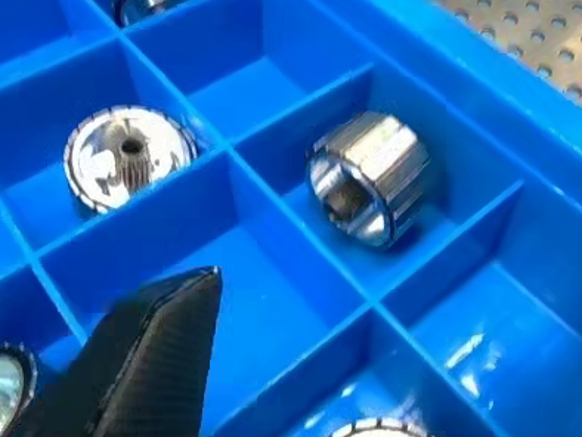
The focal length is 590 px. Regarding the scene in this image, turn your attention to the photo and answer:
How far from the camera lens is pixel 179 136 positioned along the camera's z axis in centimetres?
17.5

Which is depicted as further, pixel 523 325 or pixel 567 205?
pixel 523 325

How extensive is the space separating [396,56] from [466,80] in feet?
0.083

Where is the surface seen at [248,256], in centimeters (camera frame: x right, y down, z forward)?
(-1.2, 1.1, 17.9)

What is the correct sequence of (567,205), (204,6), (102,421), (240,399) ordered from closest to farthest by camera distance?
1. (102,421)
2. (567,205)
3. (240,399)
4. (204,6)

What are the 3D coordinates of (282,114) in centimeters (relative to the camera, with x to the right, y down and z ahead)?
(-0.2, -3.0, 16.5)

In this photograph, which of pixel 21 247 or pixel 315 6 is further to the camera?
pixel 315 6

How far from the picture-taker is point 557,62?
23.6 centimetres

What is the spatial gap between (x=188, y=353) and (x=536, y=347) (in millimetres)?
110

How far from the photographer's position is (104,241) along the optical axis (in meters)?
0.155

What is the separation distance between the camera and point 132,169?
17.1 cm

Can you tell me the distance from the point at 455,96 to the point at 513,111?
0.019 m

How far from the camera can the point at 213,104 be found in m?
0.211

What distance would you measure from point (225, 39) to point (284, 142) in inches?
2.30

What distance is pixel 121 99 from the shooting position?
0.651 feet

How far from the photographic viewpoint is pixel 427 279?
0.489 ft

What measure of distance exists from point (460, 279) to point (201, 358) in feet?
0.309

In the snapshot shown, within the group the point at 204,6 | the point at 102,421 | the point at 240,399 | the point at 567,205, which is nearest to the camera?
the point at 102,421

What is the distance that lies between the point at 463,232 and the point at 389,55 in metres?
0.056

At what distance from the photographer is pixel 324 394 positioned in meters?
0.152

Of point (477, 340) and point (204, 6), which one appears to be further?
point (204, 6)

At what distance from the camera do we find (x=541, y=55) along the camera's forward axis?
0.779 feet

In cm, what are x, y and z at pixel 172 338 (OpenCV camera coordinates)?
(-1.6, 1.7, 8.4)
